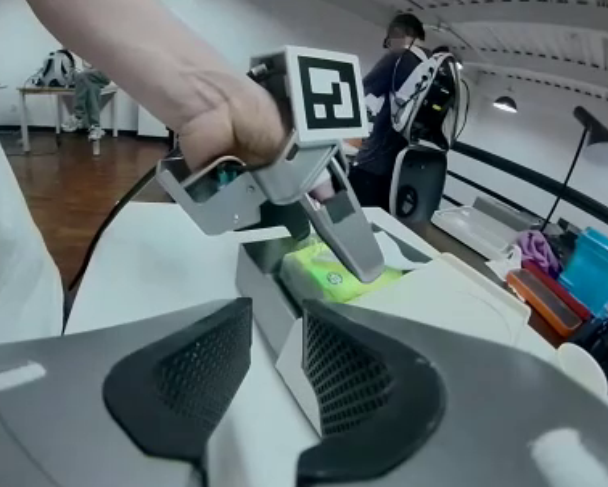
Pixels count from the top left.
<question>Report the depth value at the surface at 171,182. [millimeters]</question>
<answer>Estimated at 134 mm.</answer>
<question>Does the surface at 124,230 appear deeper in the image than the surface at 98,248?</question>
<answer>Yes</answer>
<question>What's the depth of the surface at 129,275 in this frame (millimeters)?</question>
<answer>Its depth is about 257 mm.</answer>
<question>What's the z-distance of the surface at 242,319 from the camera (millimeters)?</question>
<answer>I'd say 108 mm.</answer>
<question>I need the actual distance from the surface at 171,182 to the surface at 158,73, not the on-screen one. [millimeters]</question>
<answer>It comes to 68 mm.</answer>
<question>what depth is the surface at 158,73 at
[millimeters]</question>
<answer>It's about 103 mm away.</answer>
